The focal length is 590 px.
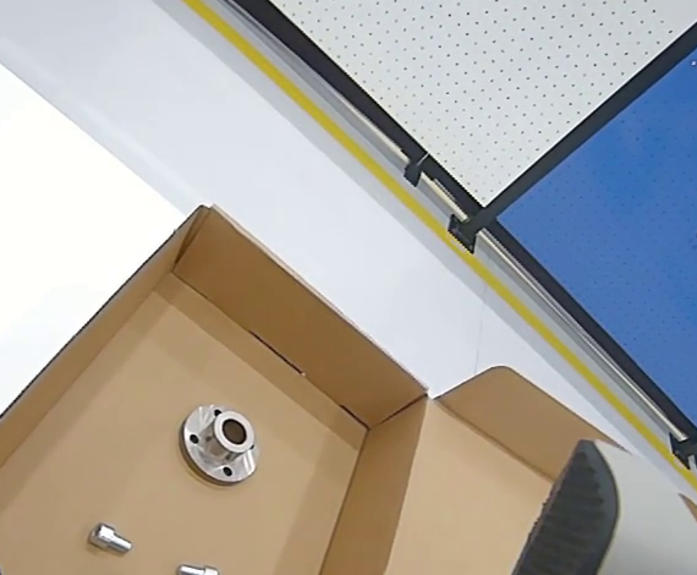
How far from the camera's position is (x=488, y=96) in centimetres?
157.5

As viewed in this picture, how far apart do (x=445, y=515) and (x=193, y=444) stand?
15.9cm

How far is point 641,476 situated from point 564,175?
1.747 metres

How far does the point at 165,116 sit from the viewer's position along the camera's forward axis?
1.382 metres

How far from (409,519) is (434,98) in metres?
1.394

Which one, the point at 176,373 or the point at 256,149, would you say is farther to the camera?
the point at 256,149

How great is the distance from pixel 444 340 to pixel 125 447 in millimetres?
1298

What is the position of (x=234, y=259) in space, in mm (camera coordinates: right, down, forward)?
(-79, -16, 405)

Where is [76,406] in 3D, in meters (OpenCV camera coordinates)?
(-0.154, 0.066, 0.315)

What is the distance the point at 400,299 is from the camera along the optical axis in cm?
154.5

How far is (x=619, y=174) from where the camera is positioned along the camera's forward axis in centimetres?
170.8

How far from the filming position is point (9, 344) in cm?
31.3

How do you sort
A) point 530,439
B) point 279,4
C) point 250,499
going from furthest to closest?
1. point 279,4
2. point 530,439
3. point 250,499

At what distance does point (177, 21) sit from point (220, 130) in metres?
0.368

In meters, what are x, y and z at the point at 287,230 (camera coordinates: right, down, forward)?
(-0.147, -0.122, 1.421)

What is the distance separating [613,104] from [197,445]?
1.573 m

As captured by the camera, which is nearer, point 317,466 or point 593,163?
point 317,466

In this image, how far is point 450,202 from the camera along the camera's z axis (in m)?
1.851

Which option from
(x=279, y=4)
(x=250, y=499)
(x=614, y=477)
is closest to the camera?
(x=614, y=477)

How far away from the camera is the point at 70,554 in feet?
0.869

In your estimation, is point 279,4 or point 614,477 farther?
point 279,4

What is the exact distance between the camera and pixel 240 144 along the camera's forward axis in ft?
4.924

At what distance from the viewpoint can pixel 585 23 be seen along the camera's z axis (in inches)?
57.93
